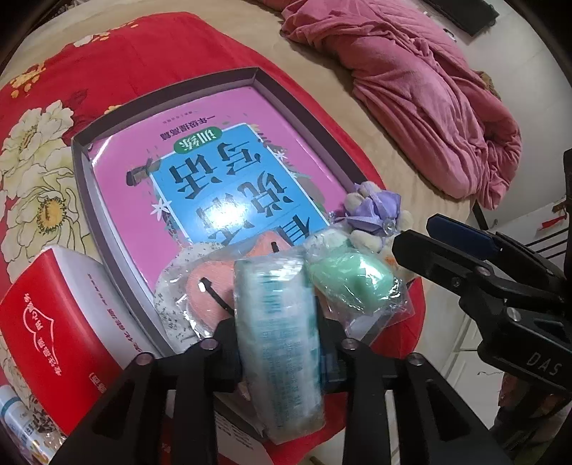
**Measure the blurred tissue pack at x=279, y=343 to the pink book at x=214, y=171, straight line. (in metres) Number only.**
0.164

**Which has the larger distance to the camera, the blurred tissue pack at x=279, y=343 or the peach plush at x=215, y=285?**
peach plush

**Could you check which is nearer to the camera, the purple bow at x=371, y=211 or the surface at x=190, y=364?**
surface at x=190, y=364

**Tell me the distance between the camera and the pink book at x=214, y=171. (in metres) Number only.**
0.184

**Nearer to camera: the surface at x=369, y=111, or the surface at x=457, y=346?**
surface at x=369, y=111

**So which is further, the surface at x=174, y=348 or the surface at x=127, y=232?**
surface at x=127, y=232

